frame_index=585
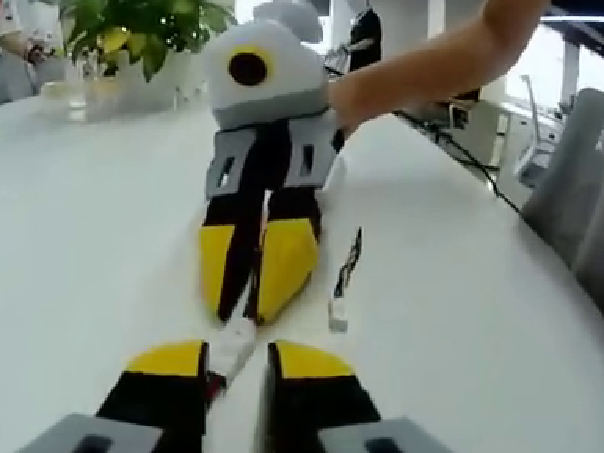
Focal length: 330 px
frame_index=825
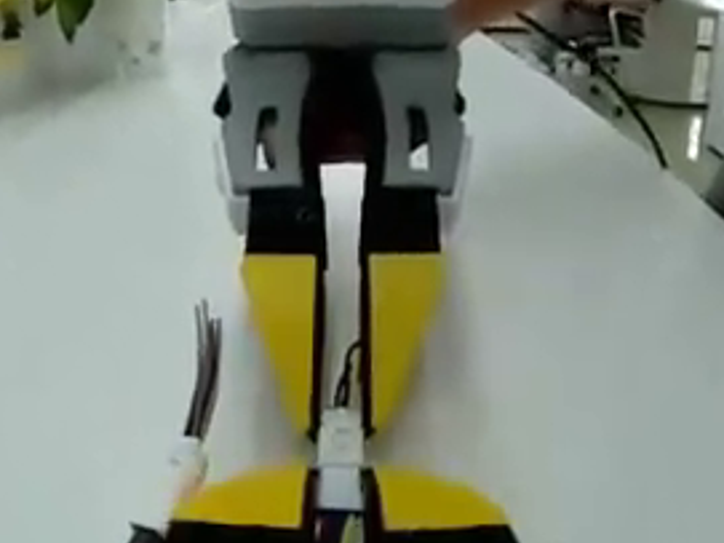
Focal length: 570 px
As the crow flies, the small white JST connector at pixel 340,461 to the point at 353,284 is twelve centimetres.
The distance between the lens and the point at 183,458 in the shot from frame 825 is fifteen centimetres.
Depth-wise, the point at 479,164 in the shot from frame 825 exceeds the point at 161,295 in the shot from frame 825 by twelve centimetres.
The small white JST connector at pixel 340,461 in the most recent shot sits thirteen centimetres from the camera.
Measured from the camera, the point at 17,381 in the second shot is eighteen centimetres away.
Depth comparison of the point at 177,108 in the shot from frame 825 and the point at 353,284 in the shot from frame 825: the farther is the point at 177,108 in the shot from frame 825.
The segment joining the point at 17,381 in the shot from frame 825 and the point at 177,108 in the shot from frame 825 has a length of thirty-six centimetres.
